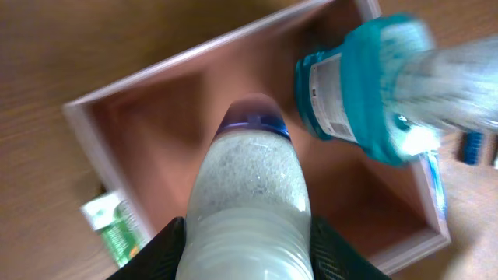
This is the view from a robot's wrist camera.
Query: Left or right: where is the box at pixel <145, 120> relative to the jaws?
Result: left
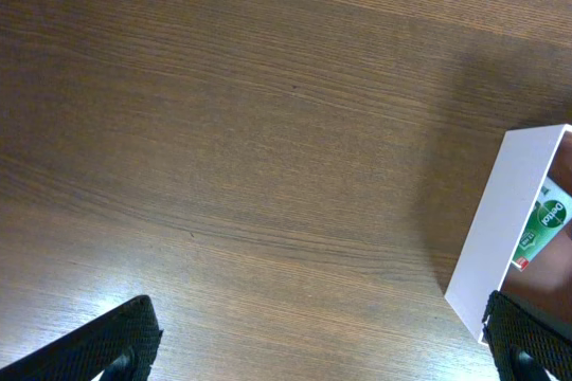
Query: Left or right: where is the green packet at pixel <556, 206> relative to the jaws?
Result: right
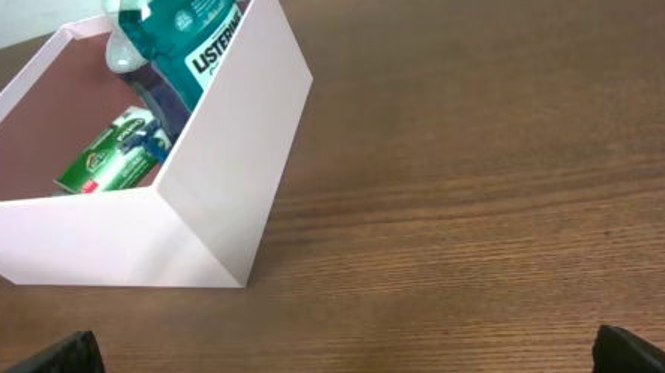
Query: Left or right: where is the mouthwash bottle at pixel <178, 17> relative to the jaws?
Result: left
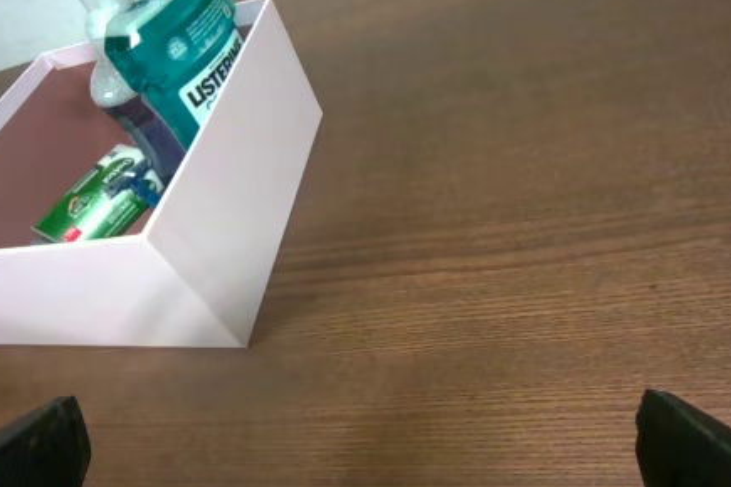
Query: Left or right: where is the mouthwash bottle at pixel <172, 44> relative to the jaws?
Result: left
